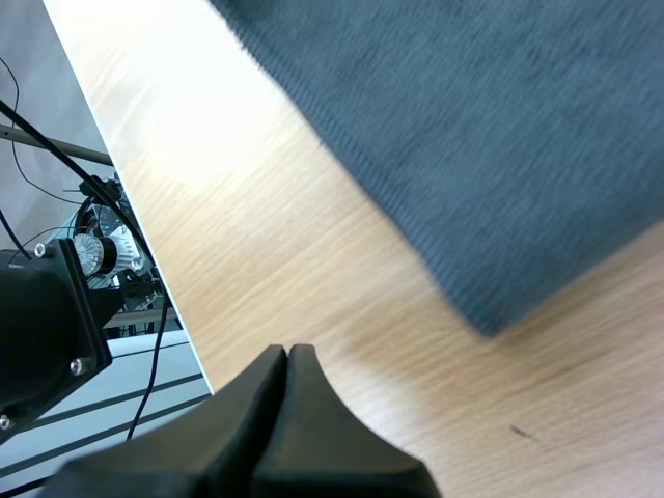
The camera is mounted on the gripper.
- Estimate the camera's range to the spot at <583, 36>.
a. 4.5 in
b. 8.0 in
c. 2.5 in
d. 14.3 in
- a.
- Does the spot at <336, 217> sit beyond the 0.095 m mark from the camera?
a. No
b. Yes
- b.
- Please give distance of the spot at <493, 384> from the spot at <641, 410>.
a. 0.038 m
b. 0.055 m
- a.
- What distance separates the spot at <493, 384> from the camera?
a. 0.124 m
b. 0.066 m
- a.
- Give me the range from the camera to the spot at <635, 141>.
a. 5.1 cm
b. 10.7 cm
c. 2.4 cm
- b.
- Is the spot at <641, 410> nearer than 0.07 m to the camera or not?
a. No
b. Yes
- a.
